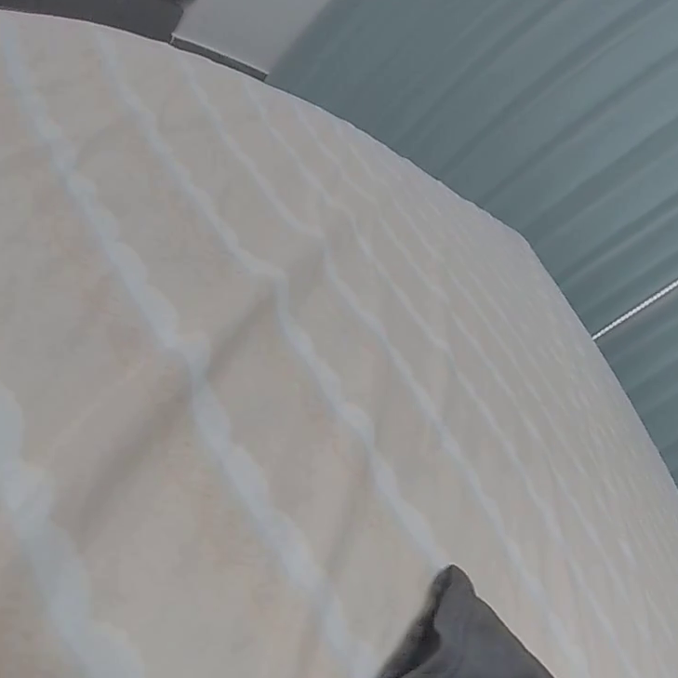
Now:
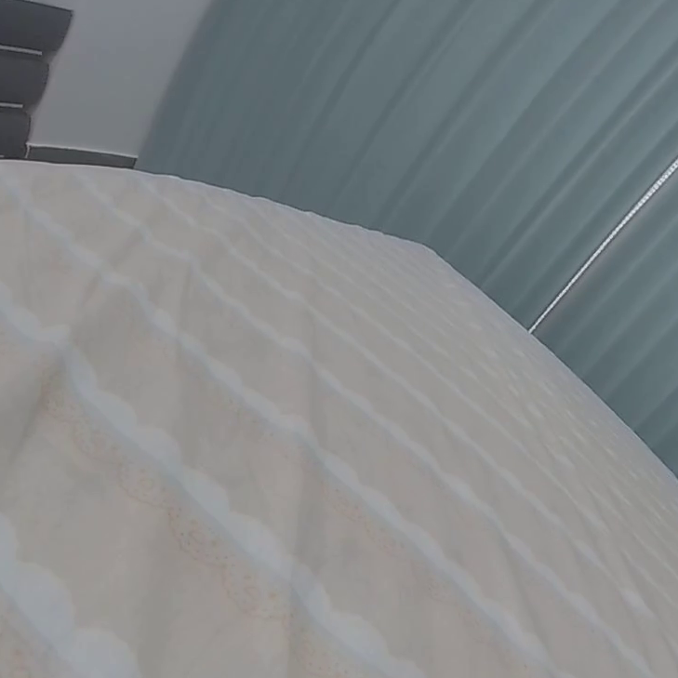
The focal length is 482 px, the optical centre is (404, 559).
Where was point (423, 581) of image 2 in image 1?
[504, 465]
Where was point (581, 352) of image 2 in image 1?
[628, 371]
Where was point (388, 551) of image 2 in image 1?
[488, 439]
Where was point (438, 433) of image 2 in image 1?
[520, 386]
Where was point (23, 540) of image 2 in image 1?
[318, 346]
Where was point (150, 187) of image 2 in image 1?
[338, 130]
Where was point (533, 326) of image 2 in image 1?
[595, 335]
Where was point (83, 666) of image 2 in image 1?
[350, 420]
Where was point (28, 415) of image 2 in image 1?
[309, 277]
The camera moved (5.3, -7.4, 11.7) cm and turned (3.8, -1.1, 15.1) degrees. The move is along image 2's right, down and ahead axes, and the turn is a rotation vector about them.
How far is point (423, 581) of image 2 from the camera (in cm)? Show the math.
In image 1: (504, 465)
Lens distortion: small
With the camera's turn undone = (504, 465) rotated by (-3.8, 1.1, -15.1) degrees = (489, 473)
Disparity in y = 473 - 581 = -108 px
Pixels from centre = 473 - 559 = -86 px
Depth = (focal length × move down - pixels from centre × move ahead) / disparity = (482 × (-7.4) - (-86) × 11.7) / (-108) = (-3566.8 - (-1006.2)) / (-108) = -2560.6 / (-108) = 23.7 cm
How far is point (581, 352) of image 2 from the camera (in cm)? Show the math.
In image 1: (628, 371)
Lens distortion: too large to triangulate
Depth by eye ≈ 131.6 cm
